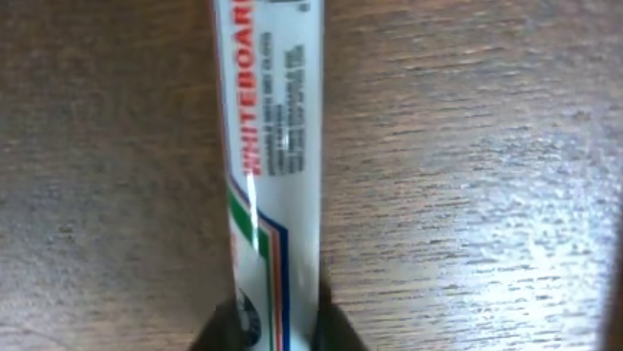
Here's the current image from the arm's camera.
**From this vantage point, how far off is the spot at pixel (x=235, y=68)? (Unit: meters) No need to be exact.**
0.06 m.

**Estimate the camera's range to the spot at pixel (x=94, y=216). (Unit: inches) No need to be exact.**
3 in.

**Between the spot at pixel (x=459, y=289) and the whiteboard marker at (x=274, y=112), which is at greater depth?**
The spot at pixel (x=459, y=289).

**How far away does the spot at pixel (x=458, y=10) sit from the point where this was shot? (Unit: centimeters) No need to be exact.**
7 cm.

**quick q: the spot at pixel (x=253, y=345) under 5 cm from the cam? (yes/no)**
No.

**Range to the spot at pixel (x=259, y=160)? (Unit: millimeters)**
65 mm.

